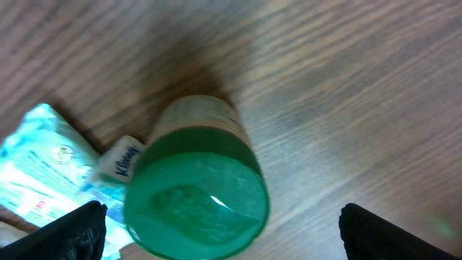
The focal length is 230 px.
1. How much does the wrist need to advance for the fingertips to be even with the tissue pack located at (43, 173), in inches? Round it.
2 inches or so.
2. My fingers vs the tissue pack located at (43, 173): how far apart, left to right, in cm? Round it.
Best guess: 12 centimetres to the left.
